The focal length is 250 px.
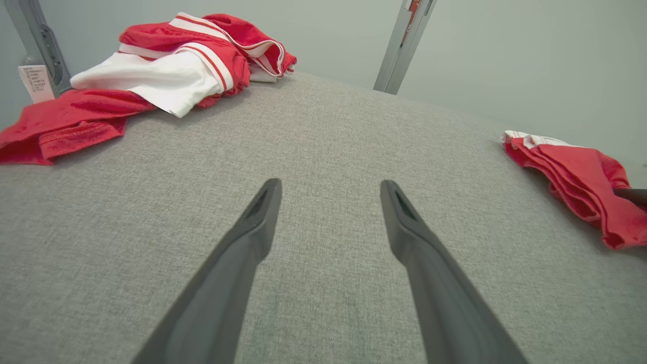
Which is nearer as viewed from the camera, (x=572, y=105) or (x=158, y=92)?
(x=158, y=92)

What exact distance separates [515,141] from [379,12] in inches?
18.86

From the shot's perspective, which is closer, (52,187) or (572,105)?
(52,187)

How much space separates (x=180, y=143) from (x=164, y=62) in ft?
0.278

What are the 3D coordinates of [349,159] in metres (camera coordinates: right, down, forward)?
(0.027, -0.014, 0.250)

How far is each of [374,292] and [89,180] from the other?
0.224 metres

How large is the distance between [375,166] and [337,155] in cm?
4.0

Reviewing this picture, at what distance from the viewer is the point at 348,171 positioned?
0.237 m

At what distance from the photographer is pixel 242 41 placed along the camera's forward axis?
317mm

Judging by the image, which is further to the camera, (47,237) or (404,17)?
(404,17)

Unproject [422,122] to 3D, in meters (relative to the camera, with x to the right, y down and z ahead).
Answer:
(0.142, -0.073, 0.350)

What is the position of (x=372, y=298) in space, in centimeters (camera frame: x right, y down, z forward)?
(3.3, 8.1, 16.0)

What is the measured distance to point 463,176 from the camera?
267mm

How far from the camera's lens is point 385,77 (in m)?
0.713

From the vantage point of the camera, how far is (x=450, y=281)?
6.3 cm

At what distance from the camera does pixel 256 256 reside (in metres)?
0.080

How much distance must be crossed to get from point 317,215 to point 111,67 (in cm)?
23.3

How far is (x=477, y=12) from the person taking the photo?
591 mm

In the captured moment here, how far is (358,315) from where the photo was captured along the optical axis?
0.152 meters

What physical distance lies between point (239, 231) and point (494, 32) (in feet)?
2.633

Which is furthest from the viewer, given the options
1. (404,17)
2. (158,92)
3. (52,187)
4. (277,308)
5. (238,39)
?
(404,17)

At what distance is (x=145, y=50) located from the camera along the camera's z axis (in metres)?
0.258

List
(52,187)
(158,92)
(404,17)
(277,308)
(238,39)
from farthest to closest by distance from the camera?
(404,17) → (238,39) → (158,92) → (52,187) → (277,308)
